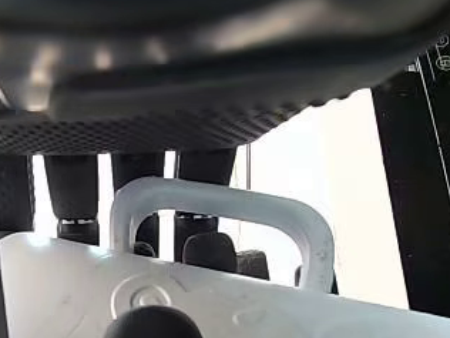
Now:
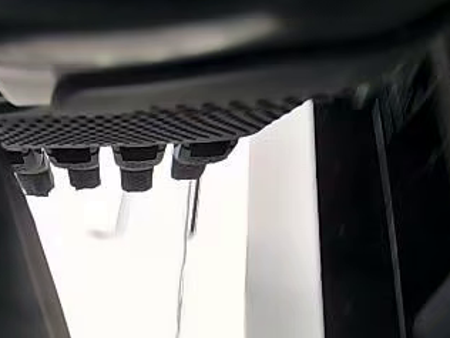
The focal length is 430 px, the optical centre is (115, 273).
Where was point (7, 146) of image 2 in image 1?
on the gripper
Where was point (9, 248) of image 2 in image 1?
on the gripper
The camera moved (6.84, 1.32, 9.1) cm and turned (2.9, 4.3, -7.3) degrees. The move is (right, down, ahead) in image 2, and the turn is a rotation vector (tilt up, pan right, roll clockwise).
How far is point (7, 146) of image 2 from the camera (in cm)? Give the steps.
In image 1: it moves with the camera, so can't triangulate
Depth by eye ≈ 8.2 cm
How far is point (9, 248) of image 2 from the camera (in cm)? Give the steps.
In image 1: it moves with the camera, so can't triangulate
Depth by eye ≈ 6.0 cm
